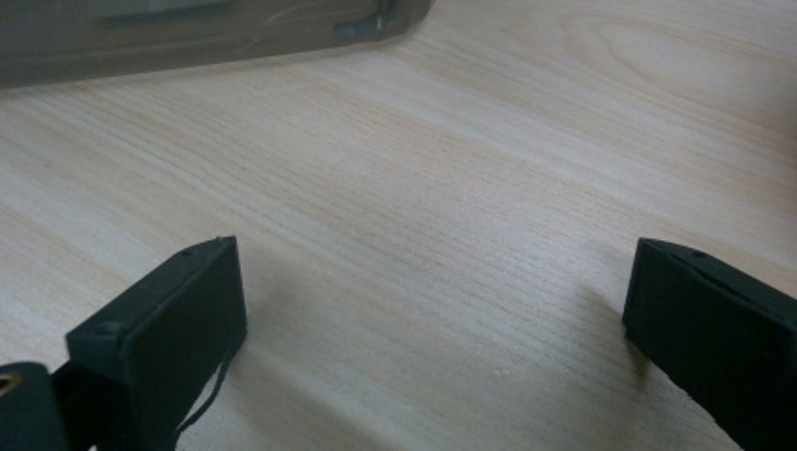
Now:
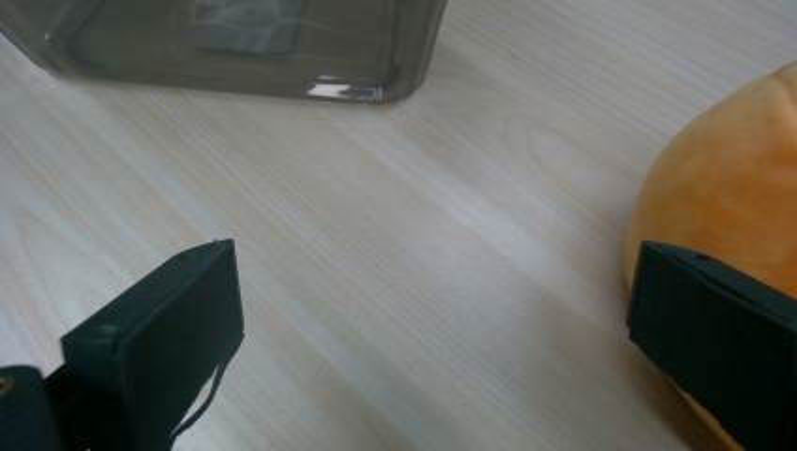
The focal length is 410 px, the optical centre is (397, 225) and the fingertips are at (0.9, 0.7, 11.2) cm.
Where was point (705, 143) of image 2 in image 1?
out of view
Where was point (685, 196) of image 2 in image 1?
out of view
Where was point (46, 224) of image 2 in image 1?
out of view
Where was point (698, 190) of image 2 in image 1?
out of view
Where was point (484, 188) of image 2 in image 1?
[574, 121]
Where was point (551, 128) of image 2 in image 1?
[629, 20]
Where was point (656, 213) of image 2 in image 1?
out of view
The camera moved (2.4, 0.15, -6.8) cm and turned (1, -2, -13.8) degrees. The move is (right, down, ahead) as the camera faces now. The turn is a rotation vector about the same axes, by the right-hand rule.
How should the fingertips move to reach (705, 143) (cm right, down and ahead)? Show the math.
Match in image 1: out of view, so can't triangulate
Depth ~ 12.2 cm
Right of the camera = (x - centre x) * depth / focal length = (705 - 397) * 12.2 / 410 = 9.2 cm
Down from the camera = (y - centre y) * depth / focal length = (143 - 225) * 12.2 / 410 = -2.4 cm
Offset = (right, down, depth) - fingertips = (9.2, -2.4, 12.2) - (0.9, 0.7, 11.2) = (8.3, -3.1, 1.0) cm
Between the fingers? no
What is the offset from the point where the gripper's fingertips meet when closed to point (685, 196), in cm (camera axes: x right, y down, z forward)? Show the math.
Match in image 1: out of view, so can't triangulate
Depth ~ 12.1 cm
Right of the camera = (x - centre x) * depth / focal length = (685 - 397) * 12.1 / 410 = 8.5 cm
Down from the camera = (y - centre y) * depth / focal length = (196 - 225) * 12.1 / 410 = -0.9 cm
Offset = (right, down, depth) - fingertips = (8.5, -0.9, 12.1) - (0.9, 0.7, 11.2) = (7.6, -1.6, 0.9) cm
Between the fingers? no
